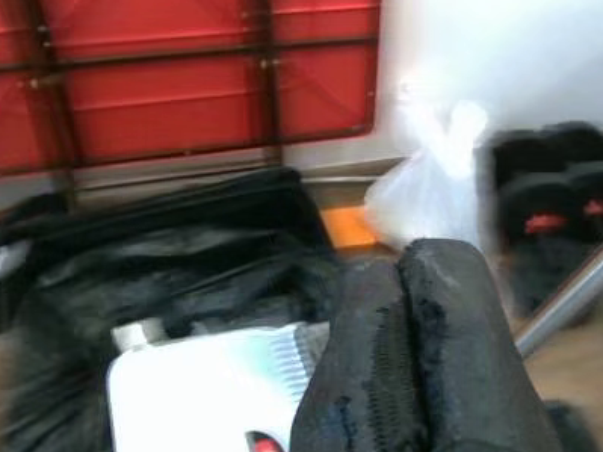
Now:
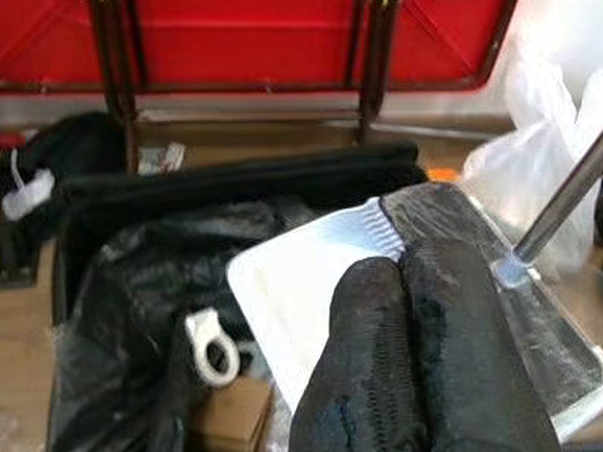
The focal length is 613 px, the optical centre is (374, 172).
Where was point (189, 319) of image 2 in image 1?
[116, 330]
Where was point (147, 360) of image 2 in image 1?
[79, 364]
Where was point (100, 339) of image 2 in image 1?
[37, 345]
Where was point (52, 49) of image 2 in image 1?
[1, 138]
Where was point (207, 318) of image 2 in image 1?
[132, 328]
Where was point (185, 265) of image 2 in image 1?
[113, 290]
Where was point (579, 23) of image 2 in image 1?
[445, 70]
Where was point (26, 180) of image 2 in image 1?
out of view
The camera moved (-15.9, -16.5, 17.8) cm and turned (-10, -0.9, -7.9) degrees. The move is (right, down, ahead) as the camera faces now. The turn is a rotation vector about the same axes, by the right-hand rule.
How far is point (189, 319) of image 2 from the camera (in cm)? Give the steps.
In image 1: (116, 330)
Lens distortion: small
Corrected for the turn = (116, 330) rotated by (10, 0.9, 7.9) degrees = (122, 185)
Shift in y = 185 - 319 = -134 px
Pixels from centre = 185 - 172 = 13 px
Depth = (focal length × move down - pixels from centre × move ahead) / shift = (613 × (-16.5) - 13 × 17.8) / (-134) = (-10114.5 - 231.4) / (-134) = -10345.9 / (-134) = 77.2 cm
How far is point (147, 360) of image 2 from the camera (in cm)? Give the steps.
In image 1: (79, 364)
Lens distortion: small
Corrected for the turn = (79, 364) rotated by (10, 0.9, 7.9) degrees = (85, 211)
Shift in y = 211 - 360 = -149 px
Pixels from centre = 211 - 172 = 39 px
Depth = (focal length × move down - pixels from centre × move ahead) / shift = (613 × (-16.5) - 39 × 17.8) / (-149) = (-10114.5 - 694.2) / (-149) = -10808.7 / (-149) = 72.5 cm
